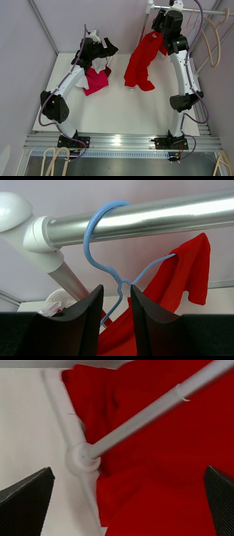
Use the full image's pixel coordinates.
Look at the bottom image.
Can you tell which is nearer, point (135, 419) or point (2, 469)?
point (135, 419)

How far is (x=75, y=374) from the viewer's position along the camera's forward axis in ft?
1.698

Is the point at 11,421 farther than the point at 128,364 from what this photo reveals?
No

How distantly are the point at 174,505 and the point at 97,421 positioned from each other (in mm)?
263

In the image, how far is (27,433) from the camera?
1.501 feet

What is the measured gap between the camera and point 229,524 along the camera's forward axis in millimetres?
112

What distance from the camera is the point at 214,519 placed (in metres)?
0.132

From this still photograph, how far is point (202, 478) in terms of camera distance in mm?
347

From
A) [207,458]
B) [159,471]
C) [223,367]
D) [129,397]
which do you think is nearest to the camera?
[223,367]

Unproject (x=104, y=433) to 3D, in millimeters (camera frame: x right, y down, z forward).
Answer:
(-24, -29, 514)

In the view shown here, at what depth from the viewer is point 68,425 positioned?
0.485 m

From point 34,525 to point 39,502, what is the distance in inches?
0.48

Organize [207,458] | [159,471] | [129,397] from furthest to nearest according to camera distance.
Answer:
[129,397]
[159,471]
[207,458]

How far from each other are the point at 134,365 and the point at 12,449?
0.971ft

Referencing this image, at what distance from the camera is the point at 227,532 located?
0.376 feet

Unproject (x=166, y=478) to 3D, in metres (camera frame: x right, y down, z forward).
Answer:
(0.077, 0.047, 0.402)

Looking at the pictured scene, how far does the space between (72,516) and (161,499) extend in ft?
0.628

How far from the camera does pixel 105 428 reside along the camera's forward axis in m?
0.517

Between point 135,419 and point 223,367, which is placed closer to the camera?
point 223,367

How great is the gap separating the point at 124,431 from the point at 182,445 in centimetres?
9.2

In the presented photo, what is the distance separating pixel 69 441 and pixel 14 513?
0.381 metres

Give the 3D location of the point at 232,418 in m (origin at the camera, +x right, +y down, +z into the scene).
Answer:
(0.150, -0.038, 0.325)

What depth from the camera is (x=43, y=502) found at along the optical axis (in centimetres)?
13.8
